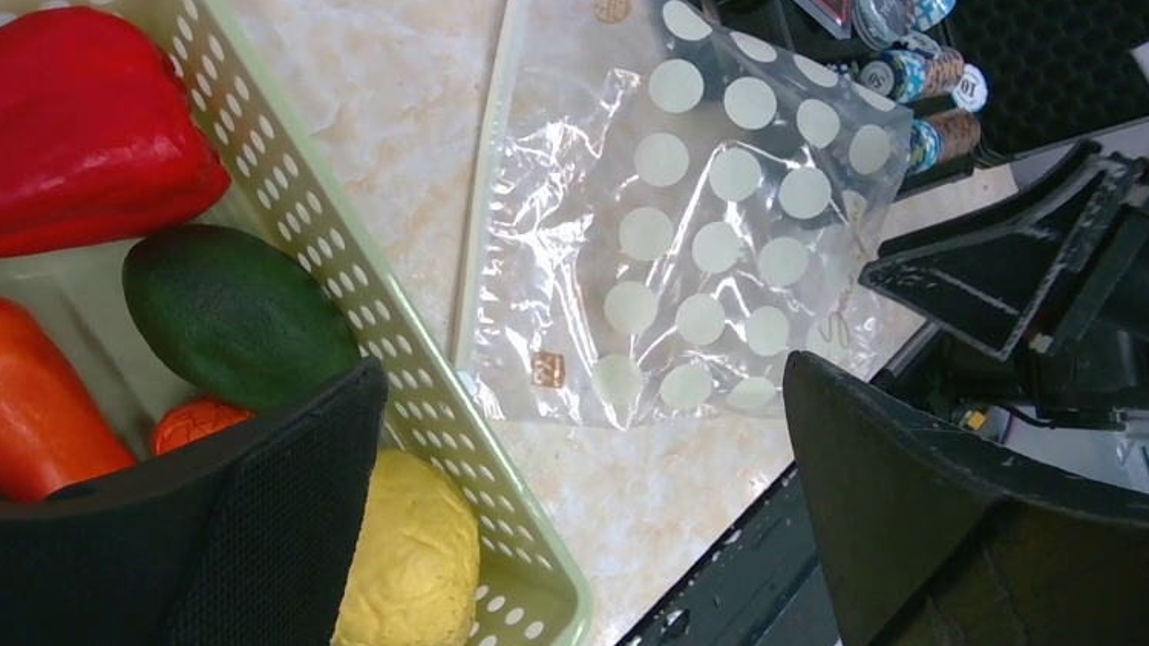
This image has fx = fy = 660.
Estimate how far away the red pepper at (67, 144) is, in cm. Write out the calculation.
Real span ≈ 7.3 cm
Opposite edges: (46, 10), (84, 243)
Span in pixels = √((84 - 46)² + (243 - 10)²) = 236 px
Distance from the camera = focal length × real span / span in pixels = 660 × 7.3 / 236 = 20.4 cm
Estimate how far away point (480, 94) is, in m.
0.353
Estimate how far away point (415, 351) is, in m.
0.238
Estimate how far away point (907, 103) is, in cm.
48.5
